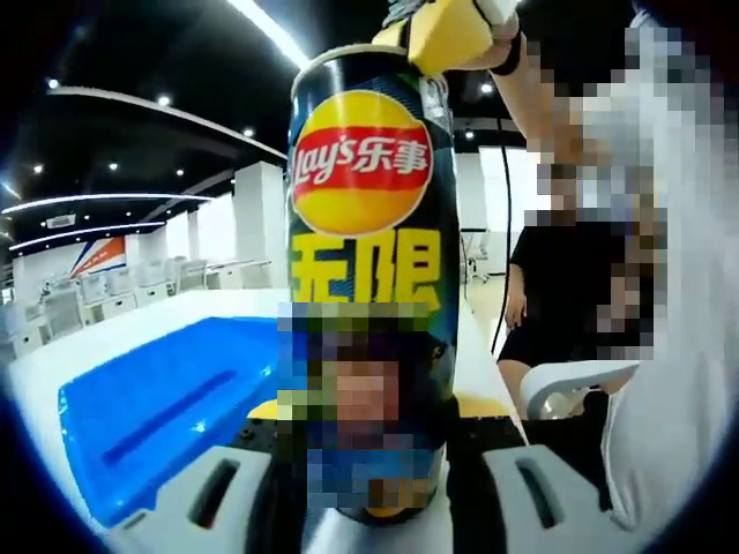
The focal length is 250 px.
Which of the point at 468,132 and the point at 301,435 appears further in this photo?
the point at 468,132

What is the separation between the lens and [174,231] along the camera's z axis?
4234 millimetres

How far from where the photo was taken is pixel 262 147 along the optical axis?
3.138 metres

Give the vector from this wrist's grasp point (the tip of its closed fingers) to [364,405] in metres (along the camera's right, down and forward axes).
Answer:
(-0.002, -0.012, -0.057)

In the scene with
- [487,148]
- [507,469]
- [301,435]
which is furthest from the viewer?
[487,148]

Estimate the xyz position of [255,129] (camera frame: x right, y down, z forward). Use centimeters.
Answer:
(-179.5, -222.5, 273.4)

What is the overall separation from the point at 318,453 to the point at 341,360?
3.5cm

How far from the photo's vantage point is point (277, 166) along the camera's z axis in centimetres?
395.6

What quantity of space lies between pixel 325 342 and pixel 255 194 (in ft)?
14.426

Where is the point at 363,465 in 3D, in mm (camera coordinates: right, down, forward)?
(-5, 62, 65)

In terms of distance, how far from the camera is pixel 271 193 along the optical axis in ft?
12.562

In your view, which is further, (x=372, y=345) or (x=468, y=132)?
(x=468, y=132)

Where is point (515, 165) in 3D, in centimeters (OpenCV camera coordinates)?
(237.1, -199.3, 336.3)

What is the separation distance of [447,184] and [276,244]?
4264mm

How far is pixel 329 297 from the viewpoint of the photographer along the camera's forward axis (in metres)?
0.072

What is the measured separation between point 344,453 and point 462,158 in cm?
449.4

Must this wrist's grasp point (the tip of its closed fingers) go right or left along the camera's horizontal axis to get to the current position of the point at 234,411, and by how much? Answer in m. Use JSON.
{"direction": "left", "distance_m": 0.065}

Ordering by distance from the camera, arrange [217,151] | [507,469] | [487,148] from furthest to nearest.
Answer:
[487,148] → [217,151] → [507,469]

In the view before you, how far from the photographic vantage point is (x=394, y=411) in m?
0.068

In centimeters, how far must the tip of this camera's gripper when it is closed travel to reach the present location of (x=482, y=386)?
13.3

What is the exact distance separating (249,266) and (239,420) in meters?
3.572

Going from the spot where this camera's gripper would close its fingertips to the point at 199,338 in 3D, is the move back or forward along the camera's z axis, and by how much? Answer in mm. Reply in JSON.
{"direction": "forward", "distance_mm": 87}

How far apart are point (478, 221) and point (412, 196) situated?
4.145 m

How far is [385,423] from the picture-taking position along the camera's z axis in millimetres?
68

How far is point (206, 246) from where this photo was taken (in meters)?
4.419

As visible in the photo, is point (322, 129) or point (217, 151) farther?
point (217, 151)

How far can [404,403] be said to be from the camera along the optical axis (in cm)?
6.9
